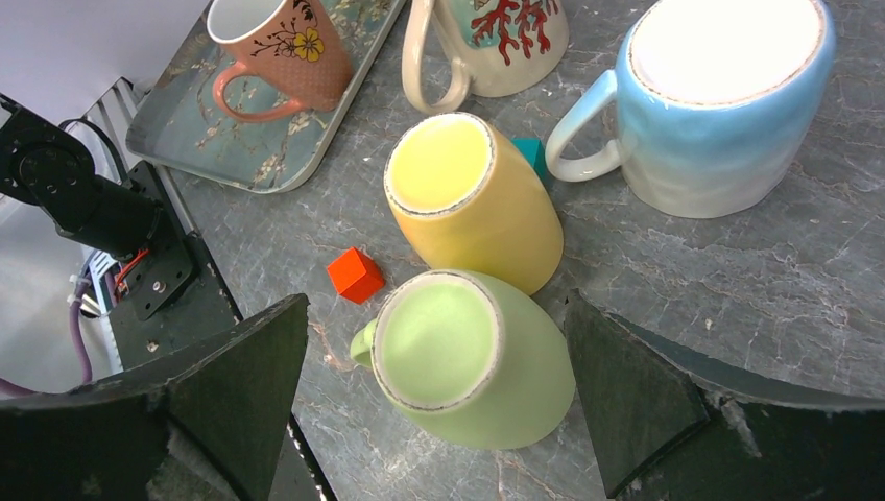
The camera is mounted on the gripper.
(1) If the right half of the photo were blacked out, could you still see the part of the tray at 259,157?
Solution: yes
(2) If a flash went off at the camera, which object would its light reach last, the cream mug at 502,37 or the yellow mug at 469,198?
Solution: the cream mug
